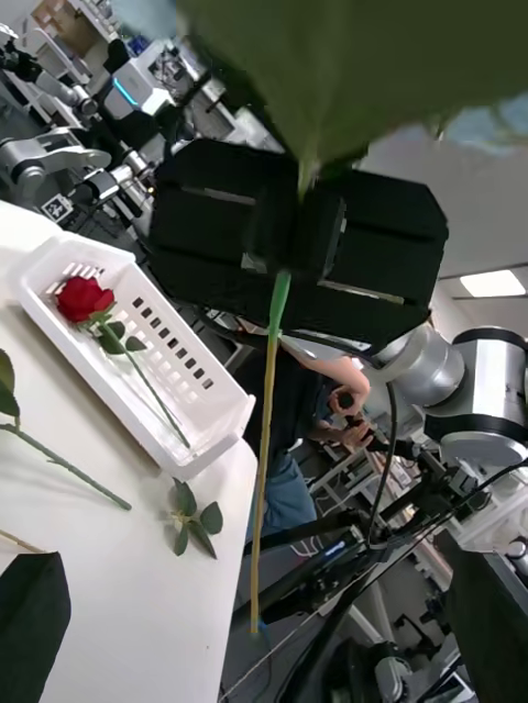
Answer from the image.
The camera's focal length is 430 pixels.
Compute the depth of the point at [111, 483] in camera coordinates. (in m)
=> Depth: 0.488 meters.
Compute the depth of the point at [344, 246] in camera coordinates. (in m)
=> Depth: 0.166 meters.
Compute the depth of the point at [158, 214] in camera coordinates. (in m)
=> Depth: 0.172 meters.
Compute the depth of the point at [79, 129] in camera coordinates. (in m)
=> Depth: 1.992 meters.
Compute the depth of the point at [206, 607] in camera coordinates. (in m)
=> Depth: 0.474 meters.
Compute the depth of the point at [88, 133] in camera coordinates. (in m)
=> Depth: 1.987 meters.
